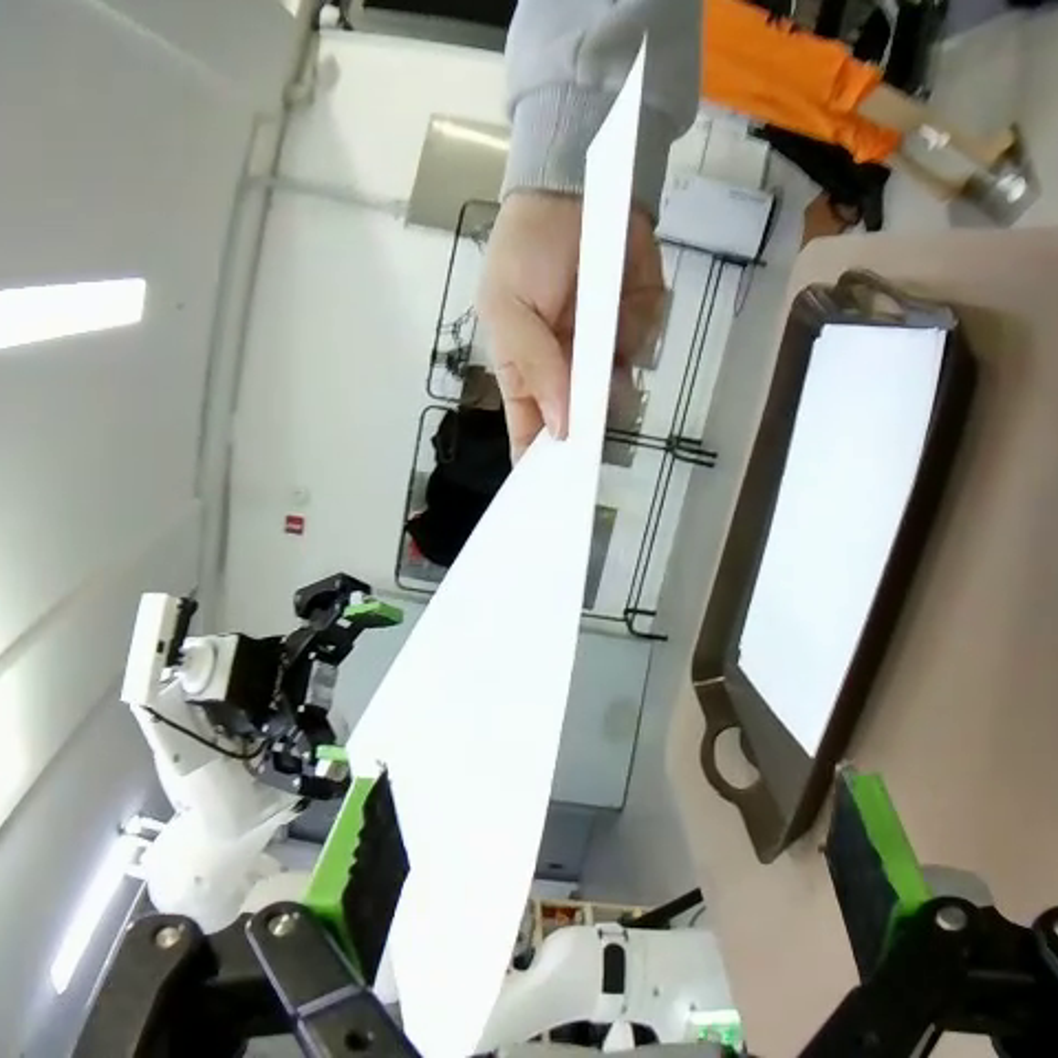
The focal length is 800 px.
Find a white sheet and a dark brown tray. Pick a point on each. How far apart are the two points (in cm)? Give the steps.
White sheet: pixel (873, 375), depth ≈ 53.1 cm
Dark brown tray: pixel (785, 759), depth ≈ 57.0 cm
Difference across the image ≈ 28.4 cm
Depth difference = 57.0 − 53.1 = 3.9 cm
Distance = √(difference across the image² + depth difference²) = √(28.4² + 3.9²) = 28.7 cm
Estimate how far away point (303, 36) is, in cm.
351.2
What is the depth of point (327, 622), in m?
0.51
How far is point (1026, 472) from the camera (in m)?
0.36
